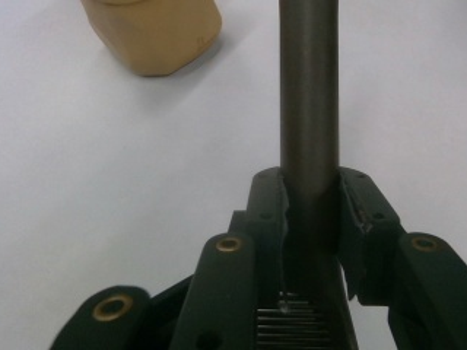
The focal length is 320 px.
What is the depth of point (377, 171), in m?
0.205
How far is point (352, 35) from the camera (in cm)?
25.8
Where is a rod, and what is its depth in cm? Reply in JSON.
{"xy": [308, 95], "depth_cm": 7.9}
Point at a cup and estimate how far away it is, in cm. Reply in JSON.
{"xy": [153, 32], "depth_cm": 18.6}
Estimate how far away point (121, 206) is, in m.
0.179
